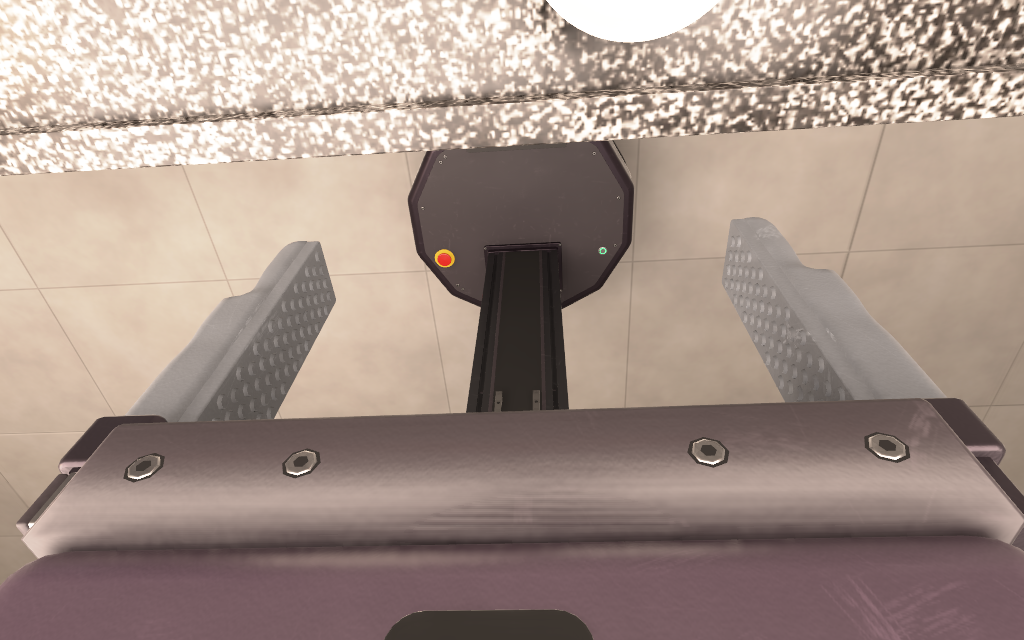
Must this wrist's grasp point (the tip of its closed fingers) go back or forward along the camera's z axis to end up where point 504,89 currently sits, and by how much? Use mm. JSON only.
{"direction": "forward", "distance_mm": 374}

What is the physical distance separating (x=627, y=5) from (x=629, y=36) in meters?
0.038

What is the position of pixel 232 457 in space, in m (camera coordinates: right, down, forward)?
(-0.036, 0.018, 0.075)

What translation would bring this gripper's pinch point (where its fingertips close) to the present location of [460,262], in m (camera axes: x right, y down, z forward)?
(-0.126, -0.121, 1.223)

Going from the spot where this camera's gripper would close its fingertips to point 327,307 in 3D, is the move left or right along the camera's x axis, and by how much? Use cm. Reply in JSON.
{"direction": "left", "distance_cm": 5.5}

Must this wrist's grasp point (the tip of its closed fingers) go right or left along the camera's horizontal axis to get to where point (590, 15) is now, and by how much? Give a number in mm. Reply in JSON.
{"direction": "right", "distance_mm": 61}

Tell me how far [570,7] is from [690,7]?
9.5 cm

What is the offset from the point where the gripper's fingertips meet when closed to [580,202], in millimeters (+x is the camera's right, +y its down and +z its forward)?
(149, -245, 1130)

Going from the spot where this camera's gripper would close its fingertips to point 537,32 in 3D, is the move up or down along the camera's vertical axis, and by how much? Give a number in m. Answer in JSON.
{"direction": "up", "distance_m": 0.236}

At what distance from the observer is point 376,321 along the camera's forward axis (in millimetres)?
1807

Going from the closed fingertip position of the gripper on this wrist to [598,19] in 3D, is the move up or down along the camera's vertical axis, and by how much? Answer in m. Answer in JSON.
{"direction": "up", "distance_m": 0.227}

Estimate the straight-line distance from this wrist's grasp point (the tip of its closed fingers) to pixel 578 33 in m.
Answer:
0.422

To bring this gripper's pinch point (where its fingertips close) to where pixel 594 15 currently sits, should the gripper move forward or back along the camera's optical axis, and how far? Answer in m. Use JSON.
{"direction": "forward", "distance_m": 0.310}

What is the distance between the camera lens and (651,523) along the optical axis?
0.062 m

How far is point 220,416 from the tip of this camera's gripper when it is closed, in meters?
0.086

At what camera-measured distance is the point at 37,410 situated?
2.068 metres

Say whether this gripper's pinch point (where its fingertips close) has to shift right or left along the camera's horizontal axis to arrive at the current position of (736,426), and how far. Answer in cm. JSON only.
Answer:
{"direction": "right", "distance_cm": 2.5}

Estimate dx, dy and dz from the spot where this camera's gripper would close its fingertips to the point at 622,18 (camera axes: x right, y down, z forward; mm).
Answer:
(88, -231, 314)

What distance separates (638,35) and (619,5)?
39 mm

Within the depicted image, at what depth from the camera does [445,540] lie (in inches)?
2.53
